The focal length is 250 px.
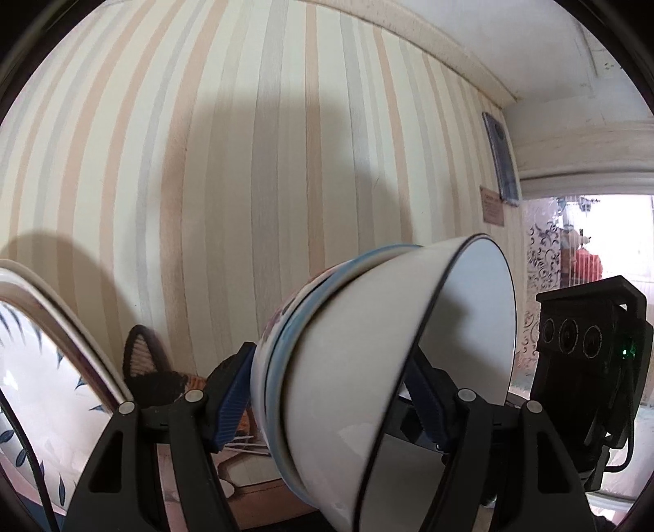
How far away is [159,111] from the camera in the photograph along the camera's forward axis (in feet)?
0.35

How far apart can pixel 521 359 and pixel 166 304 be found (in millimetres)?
583

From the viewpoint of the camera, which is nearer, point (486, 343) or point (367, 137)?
point (486, 343)

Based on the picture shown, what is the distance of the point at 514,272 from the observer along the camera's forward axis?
33.0 cm

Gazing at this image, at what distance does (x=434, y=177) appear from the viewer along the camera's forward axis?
0.720ft

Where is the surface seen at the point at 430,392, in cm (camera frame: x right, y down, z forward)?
(3.7, 4.1, 7.9)

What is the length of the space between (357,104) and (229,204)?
137 mm

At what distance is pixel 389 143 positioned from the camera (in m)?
0.19

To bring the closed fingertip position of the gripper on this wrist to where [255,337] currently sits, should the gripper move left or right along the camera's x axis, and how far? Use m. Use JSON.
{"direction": "left", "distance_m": 0.045}

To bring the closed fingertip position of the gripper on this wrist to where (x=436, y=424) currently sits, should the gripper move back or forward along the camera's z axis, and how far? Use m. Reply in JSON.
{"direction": "back", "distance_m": 0.062}

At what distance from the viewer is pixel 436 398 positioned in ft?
0.24

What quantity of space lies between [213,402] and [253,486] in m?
0.16

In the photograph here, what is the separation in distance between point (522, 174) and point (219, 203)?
22.84 inches

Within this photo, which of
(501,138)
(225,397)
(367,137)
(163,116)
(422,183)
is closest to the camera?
(225,397)

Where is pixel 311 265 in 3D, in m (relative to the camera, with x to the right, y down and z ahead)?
(-0.011, -0.009, 0.164)

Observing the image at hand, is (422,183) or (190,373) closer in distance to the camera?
(190,373)

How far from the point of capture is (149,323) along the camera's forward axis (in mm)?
118

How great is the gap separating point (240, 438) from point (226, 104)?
230mm

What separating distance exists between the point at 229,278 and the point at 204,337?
0.04 meters

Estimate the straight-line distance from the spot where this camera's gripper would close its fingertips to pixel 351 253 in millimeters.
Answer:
74

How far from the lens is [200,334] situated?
0.438 ft

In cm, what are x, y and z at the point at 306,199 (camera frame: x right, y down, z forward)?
(-1.4, -5.3, 16.0)

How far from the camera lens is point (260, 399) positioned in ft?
0.27

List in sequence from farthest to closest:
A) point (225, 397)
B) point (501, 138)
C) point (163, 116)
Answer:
1. point (501, 138)
2. point (163, 116)
3. point (225, 397)

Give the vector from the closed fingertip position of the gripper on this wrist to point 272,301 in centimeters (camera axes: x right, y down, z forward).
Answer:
(-3.5, -2.1, 2.3)

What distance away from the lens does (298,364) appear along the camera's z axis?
7.8 centimetres

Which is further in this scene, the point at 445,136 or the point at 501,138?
the point at 501,138
